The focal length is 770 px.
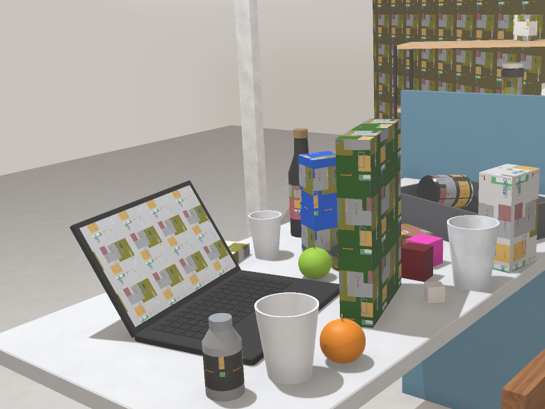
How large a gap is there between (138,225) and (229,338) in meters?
0.381

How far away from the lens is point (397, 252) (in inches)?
52.14

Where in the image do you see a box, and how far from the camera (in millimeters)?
(514, 213), 1377 millimeters

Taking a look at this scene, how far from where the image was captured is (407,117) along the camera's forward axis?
2121 mm

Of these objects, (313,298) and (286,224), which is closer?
(313,298)

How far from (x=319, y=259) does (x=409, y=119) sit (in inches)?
33.52

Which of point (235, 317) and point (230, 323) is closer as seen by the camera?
point (230, 323)

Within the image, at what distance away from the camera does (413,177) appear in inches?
84.75

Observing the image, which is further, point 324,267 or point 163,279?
point 324,267

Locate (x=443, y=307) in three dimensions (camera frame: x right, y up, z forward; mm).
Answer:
(280, -168, 1264)

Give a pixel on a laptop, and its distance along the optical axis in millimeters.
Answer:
[179,273], 1322 millimeters

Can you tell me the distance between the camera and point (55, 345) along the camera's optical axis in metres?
1.191

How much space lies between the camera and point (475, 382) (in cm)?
217.2

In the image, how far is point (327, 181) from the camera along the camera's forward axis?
148.7 cm

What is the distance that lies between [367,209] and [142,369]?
399mm

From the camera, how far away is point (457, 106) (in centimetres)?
201.7

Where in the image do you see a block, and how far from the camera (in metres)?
[416,261], 1.377 metres

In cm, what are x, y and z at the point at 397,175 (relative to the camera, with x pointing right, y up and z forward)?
(21.1, 4.8, 129.8)

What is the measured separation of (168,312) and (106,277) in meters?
0.126

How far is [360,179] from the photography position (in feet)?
3.747
